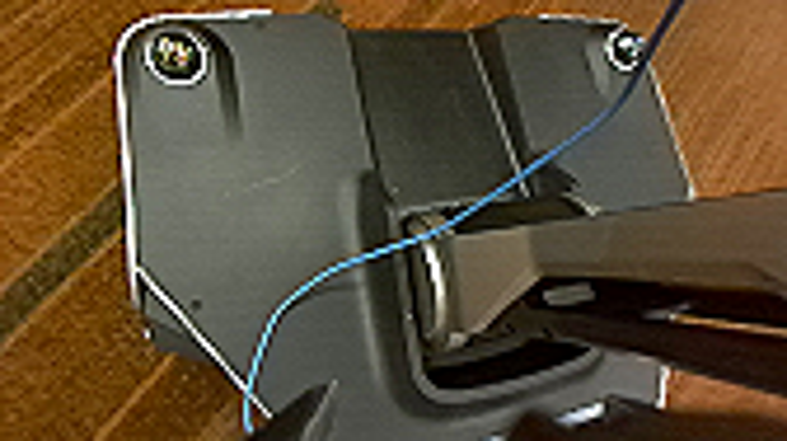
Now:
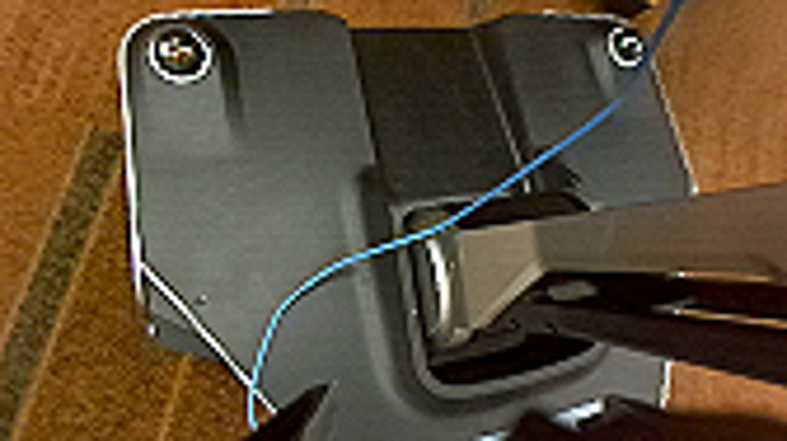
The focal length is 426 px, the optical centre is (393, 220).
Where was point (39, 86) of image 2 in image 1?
out of view
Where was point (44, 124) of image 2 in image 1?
out of view
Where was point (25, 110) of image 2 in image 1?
out of view
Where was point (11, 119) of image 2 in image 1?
out of view
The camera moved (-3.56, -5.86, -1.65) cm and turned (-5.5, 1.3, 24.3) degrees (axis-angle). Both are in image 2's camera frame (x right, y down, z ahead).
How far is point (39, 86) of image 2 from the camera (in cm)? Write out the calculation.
Match in image 1: out of view, so can't triangulate
Estimated depth ≈ 63.1 cm
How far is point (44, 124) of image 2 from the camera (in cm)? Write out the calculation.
Match in image 1: out of view, so can't triangulate
Estimated depth ≈ 62.8 cm
